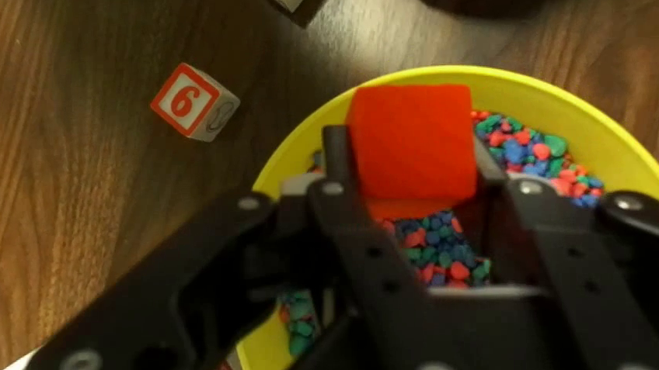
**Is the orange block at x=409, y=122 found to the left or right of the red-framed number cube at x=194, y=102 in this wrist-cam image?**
right

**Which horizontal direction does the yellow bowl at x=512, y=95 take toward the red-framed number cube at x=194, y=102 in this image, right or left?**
left

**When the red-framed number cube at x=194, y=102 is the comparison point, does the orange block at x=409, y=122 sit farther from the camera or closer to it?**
closer

